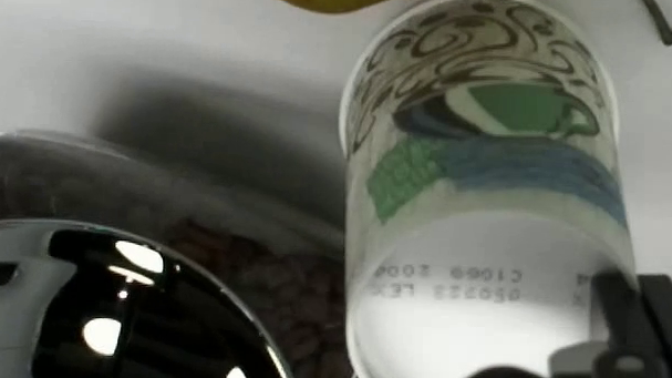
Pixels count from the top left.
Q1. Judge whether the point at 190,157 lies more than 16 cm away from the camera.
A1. yes

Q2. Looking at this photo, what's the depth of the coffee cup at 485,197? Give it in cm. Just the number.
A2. 16.0

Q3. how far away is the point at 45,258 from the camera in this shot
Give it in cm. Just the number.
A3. 20.8

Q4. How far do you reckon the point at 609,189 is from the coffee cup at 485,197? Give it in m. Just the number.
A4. 0.032

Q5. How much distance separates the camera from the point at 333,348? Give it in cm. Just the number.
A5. 23.9

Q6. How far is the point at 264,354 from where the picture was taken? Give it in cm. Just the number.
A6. 21.0

